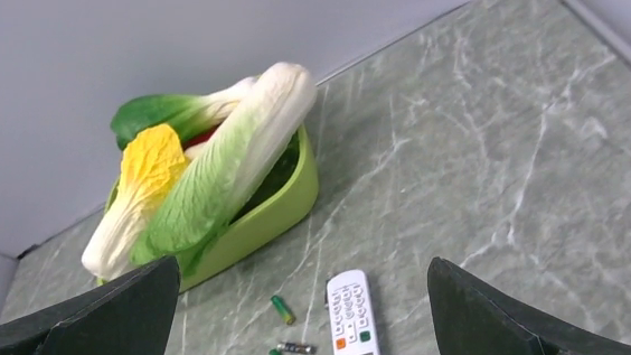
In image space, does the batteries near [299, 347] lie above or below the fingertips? The batteries near [299, 347] appears below the fingertips in the camera image.
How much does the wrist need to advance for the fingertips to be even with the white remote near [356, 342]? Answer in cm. The white remote near [356, 342] is 9.6 centimeters ahead.
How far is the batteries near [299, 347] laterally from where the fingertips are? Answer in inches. Close to 0.6 inches to the left.
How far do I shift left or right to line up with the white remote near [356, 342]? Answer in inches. 1.7 inches to the right, roughly.
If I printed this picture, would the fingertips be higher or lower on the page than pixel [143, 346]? The fingertips are higher in the picture.
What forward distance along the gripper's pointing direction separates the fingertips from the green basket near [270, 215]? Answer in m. 0.253 meters.
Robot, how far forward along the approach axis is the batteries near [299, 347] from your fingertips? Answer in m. Looks like 0.110 meters.
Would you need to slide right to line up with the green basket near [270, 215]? No
